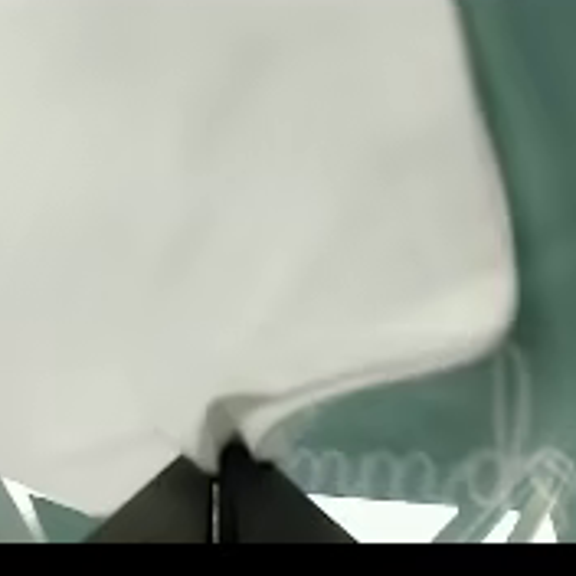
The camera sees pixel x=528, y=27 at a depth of 0.13 metres.
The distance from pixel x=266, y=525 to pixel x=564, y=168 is 0.08 metres.
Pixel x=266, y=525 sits 0.14 metres from the camera.
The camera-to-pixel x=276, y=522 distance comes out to 0.14 metres.
